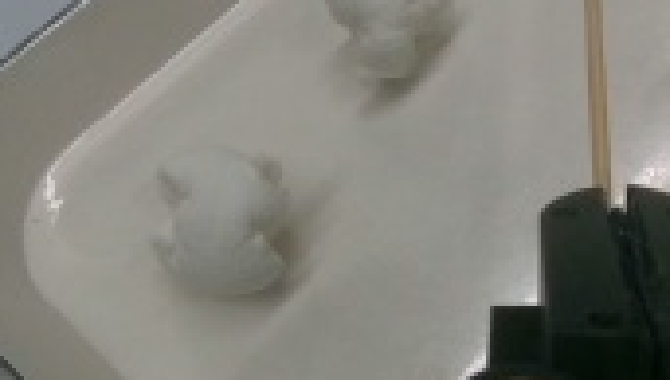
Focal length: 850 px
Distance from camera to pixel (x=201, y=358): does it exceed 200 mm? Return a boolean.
false

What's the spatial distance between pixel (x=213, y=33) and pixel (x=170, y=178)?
42 mm

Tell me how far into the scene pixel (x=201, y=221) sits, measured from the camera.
138 mm

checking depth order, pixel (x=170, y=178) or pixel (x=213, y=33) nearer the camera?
pixel (x=170, y=178)

